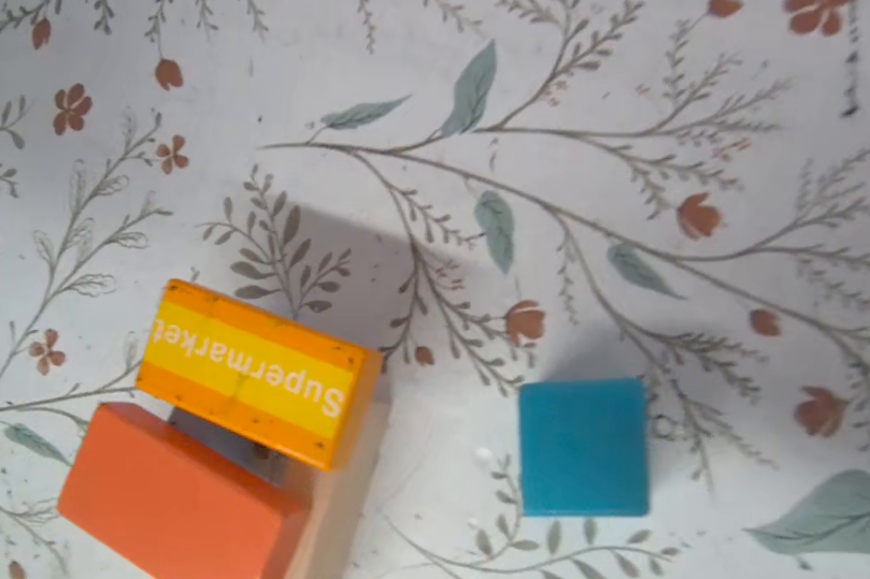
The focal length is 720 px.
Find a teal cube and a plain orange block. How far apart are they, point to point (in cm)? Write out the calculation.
Teal cube: at (584, 448), depth ≈ 16.7 cm
Plain orange block: at (186, 509), depth ≈ 17.6 cm
Offset in the image plane ≈ 9.7 cm
Depth offset = 17.6 - 16.7 = 0.9 cm
Straight-line distance = sqrt(offset in the image plane^2 + depth offset^2) = sqrt(9.7^2 + 0.9^2) = 9.7 cm
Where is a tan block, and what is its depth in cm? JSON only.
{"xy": [337, 515], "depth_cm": 19.2}
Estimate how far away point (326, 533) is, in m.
0.189
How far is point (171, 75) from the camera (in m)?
0.242
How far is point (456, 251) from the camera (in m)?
0.211
